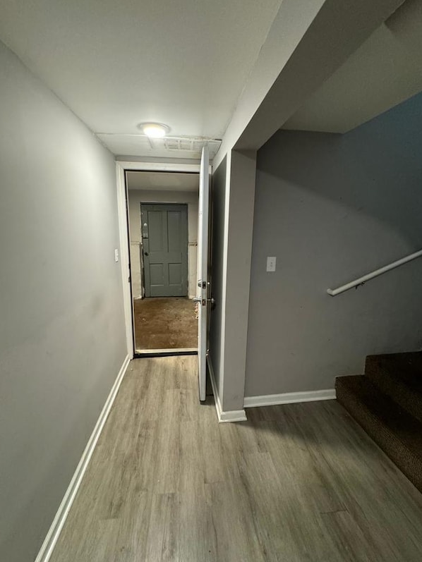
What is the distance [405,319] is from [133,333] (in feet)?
8.26

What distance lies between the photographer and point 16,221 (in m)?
0.83

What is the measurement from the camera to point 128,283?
2.38 m

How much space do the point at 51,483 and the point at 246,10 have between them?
1947 millimetres

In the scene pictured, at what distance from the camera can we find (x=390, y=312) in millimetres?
1822

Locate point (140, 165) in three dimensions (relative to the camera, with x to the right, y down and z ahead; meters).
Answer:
(-0.65, -1.07, 2.06)

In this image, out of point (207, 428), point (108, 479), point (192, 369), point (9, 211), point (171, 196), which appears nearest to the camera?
point (9, 211)

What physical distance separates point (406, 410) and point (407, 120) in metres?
1.94

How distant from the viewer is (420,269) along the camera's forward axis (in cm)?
176

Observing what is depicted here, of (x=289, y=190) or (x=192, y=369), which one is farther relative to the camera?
(x=192, y=369)

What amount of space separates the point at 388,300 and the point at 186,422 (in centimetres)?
181

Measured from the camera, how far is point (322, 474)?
135 centimetres

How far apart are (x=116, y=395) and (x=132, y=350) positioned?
584 millimetres

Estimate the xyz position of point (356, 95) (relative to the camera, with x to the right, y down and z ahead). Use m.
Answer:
(0.68, -0.86, 1.04)

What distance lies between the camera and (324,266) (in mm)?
1652

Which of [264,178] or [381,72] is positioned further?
[264,178]

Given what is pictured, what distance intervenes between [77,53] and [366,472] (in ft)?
8.14

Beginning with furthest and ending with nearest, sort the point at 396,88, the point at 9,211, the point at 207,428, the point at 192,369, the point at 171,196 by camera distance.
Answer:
the point at 171,196
the point at 192,369
the point at 207,428
the point at 396,88
the point at 9,211

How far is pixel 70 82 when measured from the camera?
0.99 m

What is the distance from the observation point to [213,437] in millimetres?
1570

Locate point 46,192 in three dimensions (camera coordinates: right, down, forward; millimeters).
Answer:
(-745, -402, 1005)

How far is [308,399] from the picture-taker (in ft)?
6.20

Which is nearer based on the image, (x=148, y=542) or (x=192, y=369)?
(x=148, y=542)
